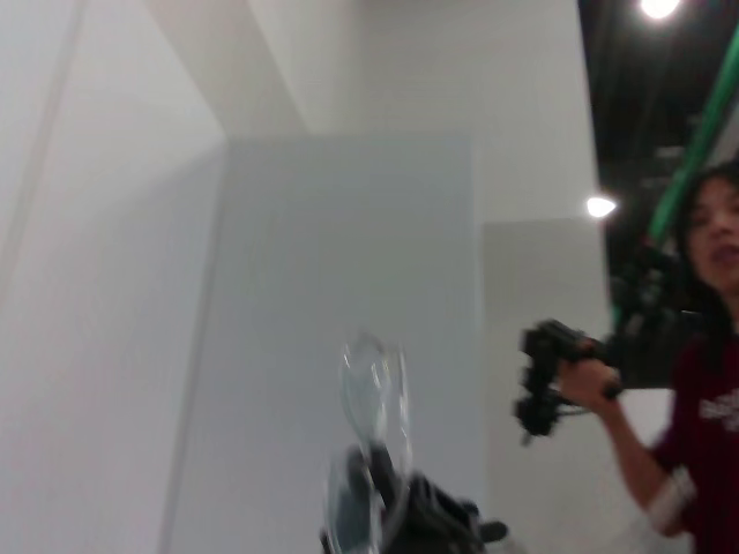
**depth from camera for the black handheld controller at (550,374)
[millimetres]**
Approximately 1031 millimetres

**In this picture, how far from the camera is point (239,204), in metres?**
Approximately 1.067 metres

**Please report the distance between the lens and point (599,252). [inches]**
Approximately 81.3 inches

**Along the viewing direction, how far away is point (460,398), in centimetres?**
Approximately 89.0 centimetres

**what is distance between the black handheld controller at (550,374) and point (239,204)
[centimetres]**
Approximately 52.6 centimetres

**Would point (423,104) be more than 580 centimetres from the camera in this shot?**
No

